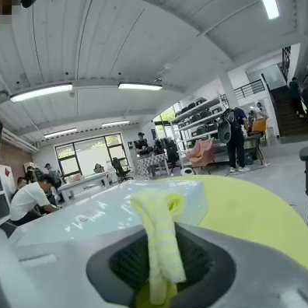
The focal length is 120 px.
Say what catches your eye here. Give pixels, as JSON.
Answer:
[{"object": "yellow cloth", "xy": [161, 241]}]

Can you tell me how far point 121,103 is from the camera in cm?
389.3

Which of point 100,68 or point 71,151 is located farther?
point 71,151

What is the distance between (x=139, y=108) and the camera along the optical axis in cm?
466.9

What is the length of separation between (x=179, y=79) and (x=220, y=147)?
2334 mm

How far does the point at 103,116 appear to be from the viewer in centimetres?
415.1

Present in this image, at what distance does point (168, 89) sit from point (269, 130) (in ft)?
13.244

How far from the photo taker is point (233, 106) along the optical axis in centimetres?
270.6

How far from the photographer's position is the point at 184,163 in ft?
13.545

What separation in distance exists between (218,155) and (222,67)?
249.4 centimetres

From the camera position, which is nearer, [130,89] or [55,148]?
[130,89]

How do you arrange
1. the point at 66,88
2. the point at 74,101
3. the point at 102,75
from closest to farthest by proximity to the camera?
1. the point at 66,88
2. the point at 102,75
3. the point at 74,101

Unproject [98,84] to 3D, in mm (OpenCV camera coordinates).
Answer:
(-1260, -1577, 2379)

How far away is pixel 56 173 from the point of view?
14.482 feet

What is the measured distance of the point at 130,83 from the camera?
2431mm

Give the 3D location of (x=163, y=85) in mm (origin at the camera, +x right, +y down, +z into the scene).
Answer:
(268, -2069, 3342)

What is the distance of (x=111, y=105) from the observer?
3771 millimetres

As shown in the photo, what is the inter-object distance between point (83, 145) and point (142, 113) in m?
2.951
